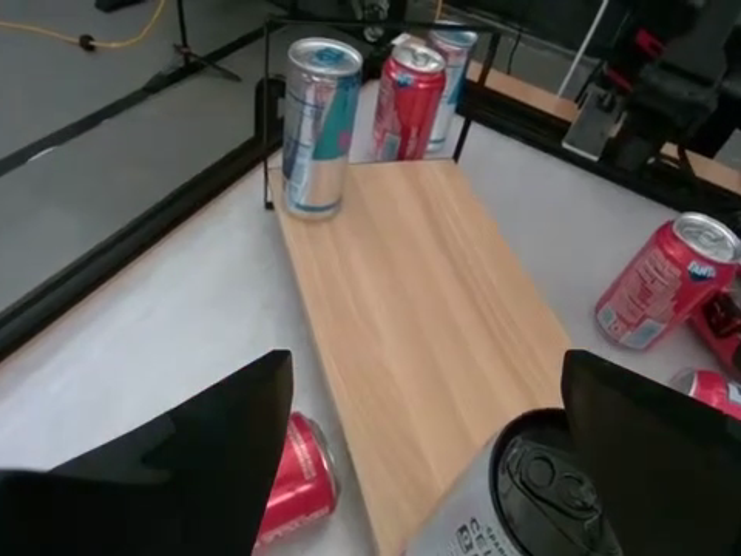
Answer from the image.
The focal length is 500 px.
Question: Which direction, right or left as seen in the image, should the red can near (680, 269) be nudged to get it closer to the silver can near (323, 59)?
Answer: left

Question: From the camera's view, the space between the silver can near (323, 59) and the red can near (680, 269) lies on which side of the silver can near (323, 59), left or right?
Answer: right

